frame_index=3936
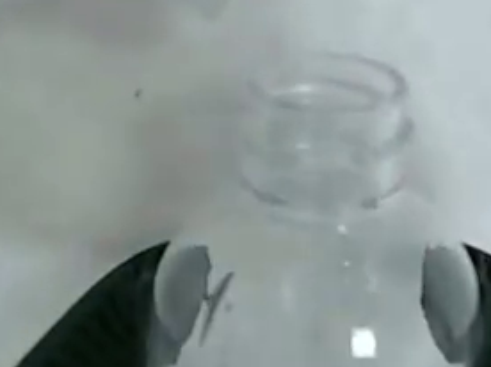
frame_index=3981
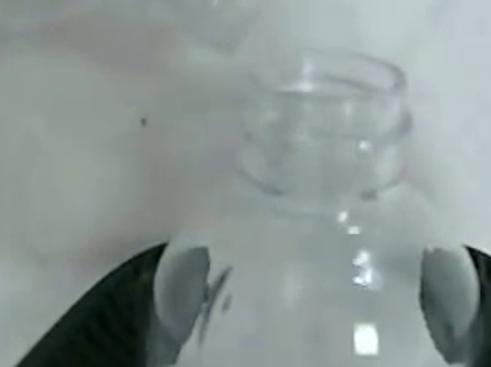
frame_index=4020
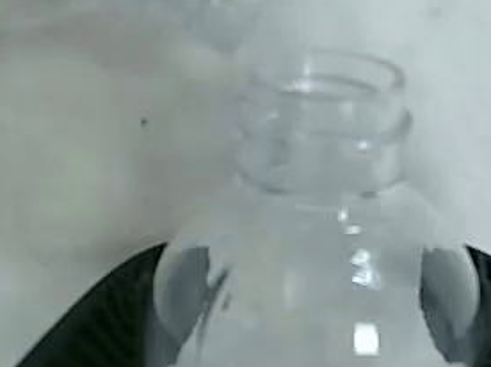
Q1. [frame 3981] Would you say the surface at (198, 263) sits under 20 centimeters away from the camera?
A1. Yep.

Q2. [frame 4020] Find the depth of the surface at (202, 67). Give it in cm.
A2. 12.1

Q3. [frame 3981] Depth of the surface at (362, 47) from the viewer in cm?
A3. 11.8

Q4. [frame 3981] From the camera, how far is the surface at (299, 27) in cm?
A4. 11.8

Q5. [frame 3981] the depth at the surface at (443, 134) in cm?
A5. 12.1

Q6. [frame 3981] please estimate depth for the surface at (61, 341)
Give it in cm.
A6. 11.0

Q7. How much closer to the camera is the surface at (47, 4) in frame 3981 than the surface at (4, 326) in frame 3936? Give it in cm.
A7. 2.0

